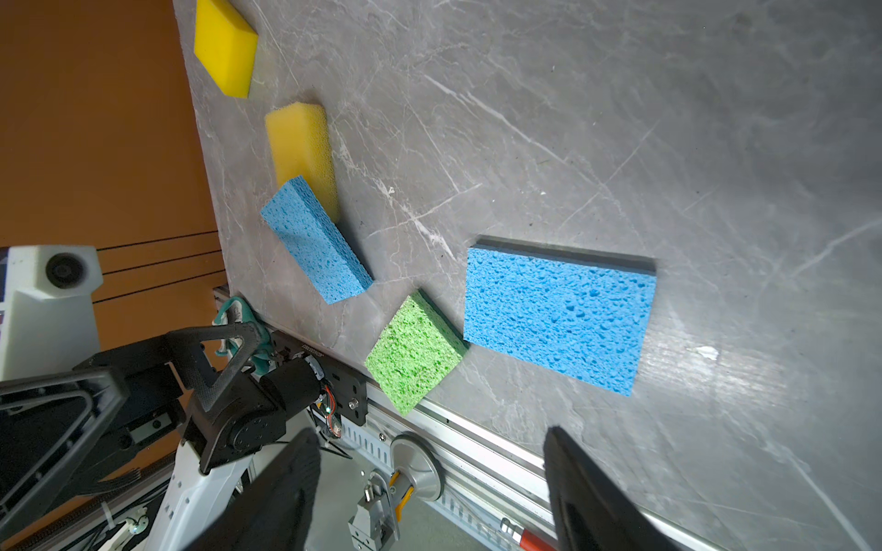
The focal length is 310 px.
what correction lines the end effector up with the small yellow sponge at x=224, y=48? horizontal and vertical
Answer:
22.2 cm left, then 13.6 cm up
From the tips of the fingers, how far forward along the approach axis is the small yellow sponge at x=224, y=48?
Answer:
34.6 cm
Checking alignment with the blue sponge at x=292, y=213: does the arm go left or right?
Answer:
left
The green sponge at x=418, y=351 sideways from the fingers: how far?
Answer:
0.9 cm left
In the direction the gripper is pointing, how far off is the green sponge at x=418, y=351?
Answer:
16.0 cm
How far in front of the end effector tip, along its axis, is the blue sponge at x=292, y=213?
Answer:
23.1 cm
